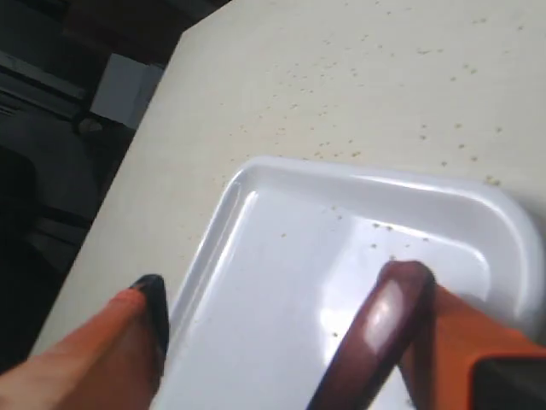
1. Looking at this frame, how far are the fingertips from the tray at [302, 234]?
3.2 inches
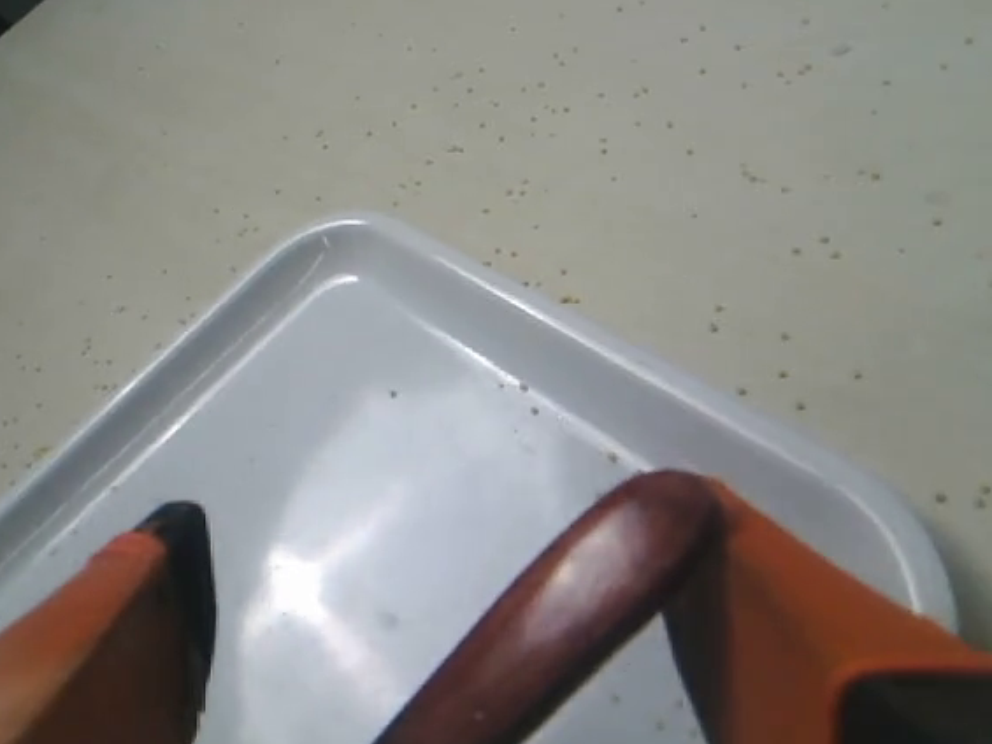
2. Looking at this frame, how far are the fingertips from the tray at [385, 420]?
3.4 inches
